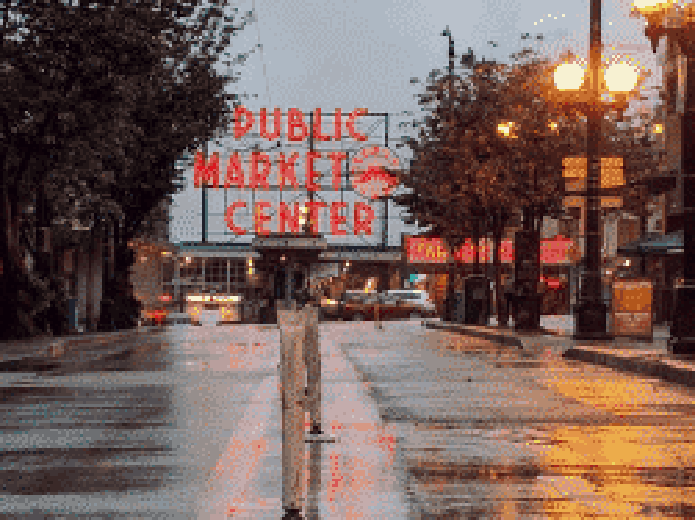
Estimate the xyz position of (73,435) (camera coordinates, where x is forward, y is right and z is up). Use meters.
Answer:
(14.80, -1.99, -1.27)

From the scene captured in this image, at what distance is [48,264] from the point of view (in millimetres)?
44488

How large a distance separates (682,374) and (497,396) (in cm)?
433

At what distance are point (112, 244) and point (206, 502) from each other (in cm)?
4993

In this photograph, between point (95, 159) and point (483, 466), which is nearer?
point (483, 466)

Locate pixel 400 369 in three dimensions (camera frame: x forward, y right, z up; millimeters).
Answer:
(26583, 684, -1423)

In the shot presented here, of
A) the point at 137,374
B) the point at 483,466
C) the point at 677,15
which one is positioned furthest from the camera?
the point at 677,15

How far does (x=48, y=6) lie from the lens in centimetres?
3757

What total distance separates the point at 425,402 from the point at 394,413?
170 centimetres

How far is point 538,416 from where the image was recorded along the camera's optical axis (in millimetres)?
16867

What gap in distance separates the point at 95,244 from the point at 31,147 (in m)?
23.5

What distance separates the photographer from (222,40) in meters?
49.1

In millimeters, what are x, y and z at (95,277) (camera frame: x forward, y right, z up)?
(71042, -8758, -627)

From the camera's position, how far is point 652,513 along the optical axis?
969 centimetres

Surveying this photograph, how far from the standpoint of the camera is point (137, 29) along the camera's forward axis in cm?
3797

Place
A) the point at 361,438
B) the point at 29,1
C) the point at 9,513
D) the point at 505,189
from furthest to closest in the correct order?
the point at 505,189 → the point at 29,1 → the point at 361,438 → the point at 9,513

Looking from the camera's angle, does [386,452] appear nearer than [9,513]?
No

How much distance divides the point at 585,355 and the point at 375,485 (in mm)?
20805

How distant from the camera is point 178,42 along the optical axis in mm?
46885

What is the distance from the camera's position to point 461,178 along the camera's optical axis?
56531 mm

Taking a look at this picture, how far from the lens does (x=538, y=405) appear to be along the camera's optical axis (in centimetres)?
1846

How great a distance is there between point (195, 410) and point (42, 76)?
20.7m
